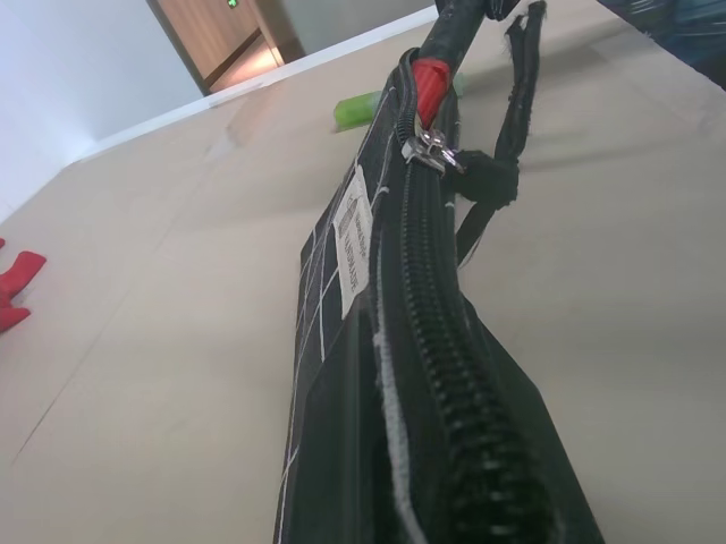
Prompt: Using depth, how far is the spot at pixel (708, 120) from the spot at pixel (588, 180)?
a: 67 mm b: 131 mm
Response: a

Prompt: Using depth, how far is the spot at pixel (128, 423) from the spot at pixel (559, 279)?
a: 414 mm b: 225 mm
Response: b

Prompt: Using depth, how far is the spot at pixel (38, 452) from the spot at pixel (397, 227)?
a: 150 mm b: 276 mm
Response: b

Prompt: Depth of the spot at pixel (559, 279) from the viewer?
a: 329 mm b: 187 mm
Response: b

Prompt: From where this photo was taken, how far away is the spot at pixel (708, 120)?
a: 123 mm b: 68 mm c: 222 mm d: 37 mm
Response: c

